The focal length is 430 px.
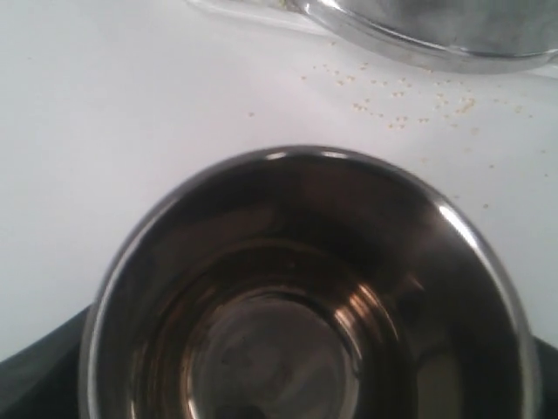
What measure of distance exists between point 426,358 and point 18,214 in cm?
13.6

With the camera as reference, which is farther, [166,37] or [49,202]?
[166,37]

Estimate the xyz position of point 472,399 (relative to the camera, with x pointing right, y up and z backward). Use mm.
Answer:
(42, -45, -93)

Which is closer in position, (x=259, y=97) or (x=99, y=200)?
(x=99, y=200)

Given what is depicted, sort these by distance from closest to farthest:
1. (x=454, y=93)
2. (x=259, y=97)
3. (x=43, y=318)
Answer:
1. (x=43, y=318)
2. (x=259, y=97)
3. (x=454, y=93)

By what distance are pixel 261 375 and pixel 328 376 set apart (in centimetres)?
2.0

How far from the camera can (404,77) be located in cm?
20.6

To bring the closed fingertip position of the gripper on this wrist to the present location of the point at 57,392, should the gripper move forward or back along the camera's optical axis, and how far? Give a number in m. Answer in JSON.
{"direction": "back", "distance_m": 0.044}

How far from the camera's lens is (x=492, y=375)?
0.09 metres

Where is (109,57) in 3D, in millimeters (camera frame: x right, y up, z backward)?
(-71, 56, -183)

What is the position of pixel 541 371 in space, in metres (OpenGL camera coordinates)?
(0.044, -0.030, -0.072)

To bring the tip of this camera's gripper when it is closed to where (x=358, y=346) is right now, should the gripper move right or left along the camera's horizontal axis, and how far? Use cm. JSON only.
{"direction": "right", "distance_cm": 2.3}

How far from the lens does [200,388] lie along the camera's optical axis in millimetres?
128

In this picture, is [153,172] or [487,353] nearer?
[487,353]

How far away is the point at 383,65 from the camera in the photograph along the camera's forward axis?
0.21 m

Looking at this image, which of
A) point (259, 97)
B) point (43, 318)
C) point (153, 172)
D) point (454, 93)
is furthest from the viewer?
point (454, 93)

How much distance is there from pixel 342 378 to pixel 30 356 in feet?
0.29

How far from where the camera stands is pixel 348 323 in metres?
0.13

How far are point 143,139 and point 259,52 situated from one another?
0.224 ft

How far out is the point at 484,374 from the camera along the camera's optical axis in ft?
0.29

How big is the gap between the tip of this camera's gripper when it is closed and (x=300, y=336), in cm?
1.9

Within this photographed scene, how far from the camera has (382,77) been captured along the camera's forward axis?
204mm

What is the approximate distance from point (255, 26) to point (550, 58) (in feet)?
0.45

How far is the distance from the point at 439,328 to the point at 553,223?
4.29 inches

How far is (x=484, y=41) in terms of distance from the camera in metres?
0.17

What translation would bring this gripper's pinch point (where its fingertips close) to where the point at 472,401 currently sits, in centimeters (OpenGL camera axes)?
(4.0, -1.3, 2.7)

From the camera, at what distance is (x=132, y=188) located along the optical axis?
0.520 ft
